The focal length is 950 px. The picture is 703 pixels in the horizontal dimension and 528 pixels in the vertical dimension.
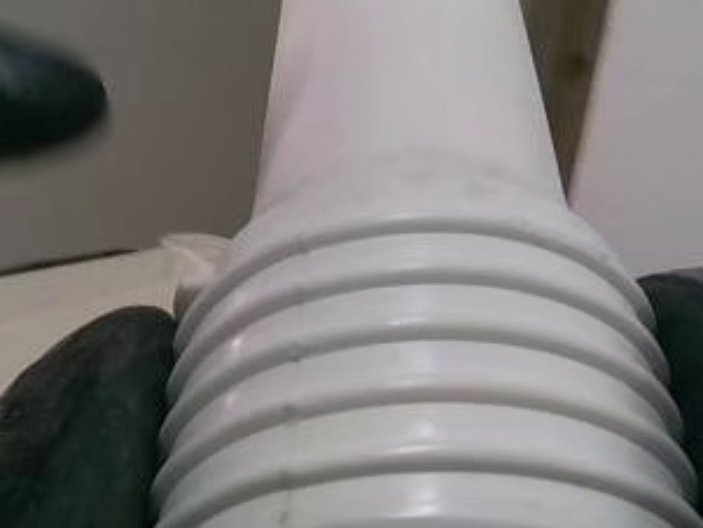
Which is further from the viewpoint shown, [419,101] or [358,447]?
[419,101]

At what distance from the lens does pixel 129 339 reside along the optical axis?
0.265 feet

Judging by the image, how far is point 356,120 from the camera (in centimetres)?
9.0

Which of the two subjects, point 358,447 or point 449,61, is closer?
point 358,447

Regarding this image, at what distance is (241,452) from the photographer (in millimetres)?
68

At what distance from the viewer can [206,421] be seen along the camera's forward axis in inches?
2.82

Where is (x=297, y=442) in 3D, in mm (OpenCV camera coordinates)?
(-4, 12, 66)

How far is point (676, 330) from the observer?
81mm

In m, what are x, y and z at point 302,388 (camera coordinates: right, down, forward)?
(-0.004, 0.009, 0.068)

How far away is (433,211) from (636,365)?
20mm

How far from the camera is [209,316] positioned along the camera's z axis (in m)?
0.08

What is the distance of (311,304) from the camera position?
0.07 meters

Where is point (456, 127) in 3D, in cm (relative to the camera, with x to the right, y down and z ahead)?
(1.0, -1.3, 9.0)

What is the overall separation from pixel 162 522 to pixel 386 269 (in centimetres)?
2.5

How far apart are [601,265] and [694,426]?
1.5 centimetres

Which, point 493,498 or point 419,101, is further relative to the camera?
point 419,101

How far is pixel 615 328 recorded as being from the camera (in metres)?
0.08

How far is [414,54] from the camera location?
0.10m

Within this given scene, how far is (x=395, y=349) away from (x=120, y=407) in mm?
22
